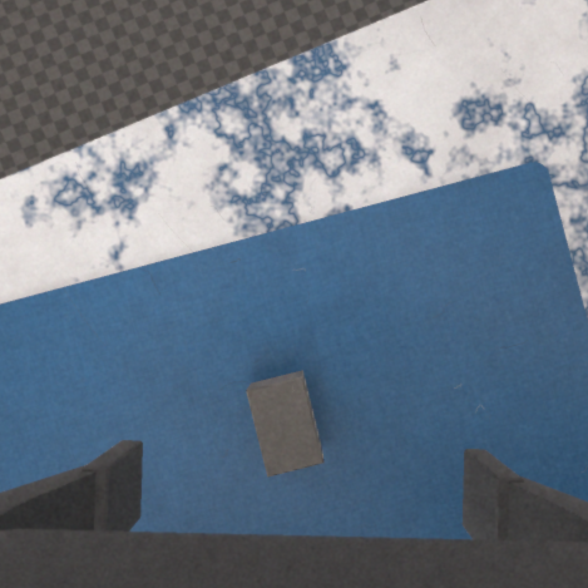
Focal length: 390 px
Would lining up on the block mean heading right? (Y/N)
=> N
Up or down in the image to point at the point at [19, 238]?
=> up
In the wrist view, how should the gripper be shifted to sit in line with the point at [405, 339] in metres? A rough figure will do.
=> right: 0.06 m, then up: 0.04 m
Would the gripper have to move left or right to meet the point at [19, 238]?
=> left
